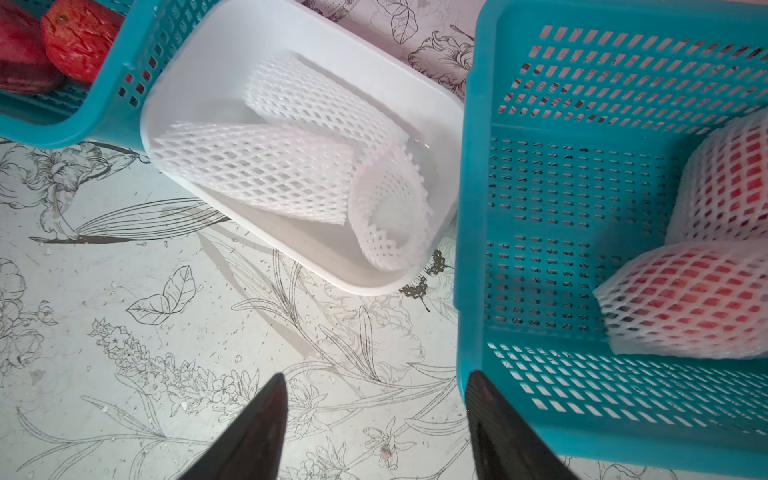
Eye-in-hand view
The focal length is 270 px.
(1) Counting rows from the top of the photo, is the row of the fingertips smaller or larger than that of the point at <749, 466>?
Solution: smaller
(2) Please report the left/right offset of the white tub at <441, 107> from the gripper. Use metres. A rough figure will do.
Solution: 0.05 m right
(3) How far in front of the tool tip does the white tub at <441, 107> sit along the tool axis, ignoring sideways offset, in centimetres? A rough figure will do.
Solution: 18 cm
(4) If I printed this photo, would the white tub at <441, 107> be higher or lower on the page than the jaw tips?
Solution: higher
